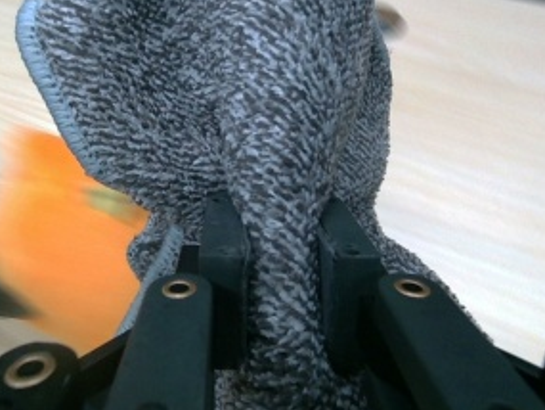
The spot at [475, 18] has a depth from the camera of 41 cm.
In camera coordinates, the spot at [169, 115] has a depth of 9 cm.
The z-distance from the camera to the spot at [310, 261] is 8 cm.
The depth of the spot at [8, 136] exceeds that of the spot at [161, 68] by 23 cm.
